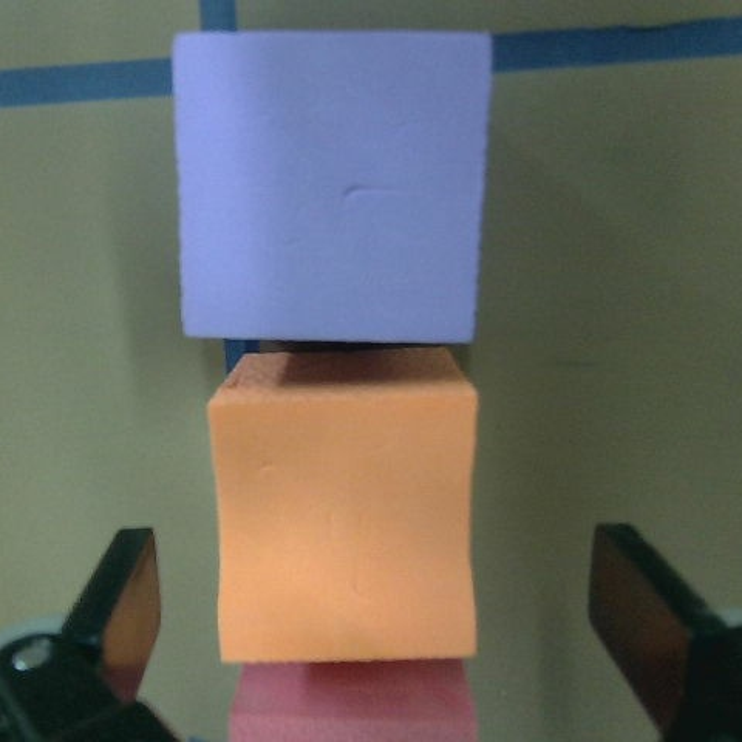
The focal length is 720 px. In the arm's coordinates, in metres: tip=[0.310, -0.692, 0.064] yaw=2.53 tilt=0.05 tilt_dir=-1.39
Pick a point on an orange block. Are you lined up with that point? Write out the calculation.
Orange block: at (342, 510)
Spot straight below the gripper: (373, 544)
Gap right in the picture: about -0.006 m
Gap up in the picture: about 0.009 m
Picture right, in the arm's axes = (cos(yaw), sin(yaw)) = (cos(2.53), sin(2.53)) = (-0.819, 0.574)
Picture up, in the arm's axes = (-sin(yaw), cos(yaw)) = (-0.574, -0.819)
Move = gap right * picture right + gap up * picture up = -0.006 * (-0.819, 0.574) + 0.009 * (-0.574, -0.819) = (0.000, -0.011) m
Goal = tip + move = (0.310, -0.692) + (0.000, -0.011) = (0.310, -0.703) m
Distance to move = sqrt(0.000^2 + (-0.011)^2) = 0.011 m
Lined up (within 0.02 m)? 0.011 < 0.02, so yes
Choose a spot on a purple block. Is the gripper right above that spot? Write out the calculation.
Purple block: at (334, 186)
Spot straight below the gripper: (373, 544)
Gap right in the picture: about -0.007 m
Gap up in the picture: about 0.077 m
Picture right, in the arm's axes = (cos(yaw), sin(yaw)) = (cos(2.53), sin(2.53)) = (-0.819, 0.574)
Picture up, in the arm's axes = (-sin(yaw), cos(yaw)) = (-0.574, -0.819)
Move = gap right * picture right + gap up * picture up = -0.007 * (-0.819, 0.574) + 0.077 * (-0.574, -0.819) = (-0.038, -0.067) m
Goal = tip + move = (0.310, -0.692) + (-0.038, -0.067) = (0.272, -0.759) m
Distance to move = sqrt((-0.038)^2 + (-0.067)^2) = 0.077 m
Lined up (within 0.02 m)? 0.077 >= 0.02, so no
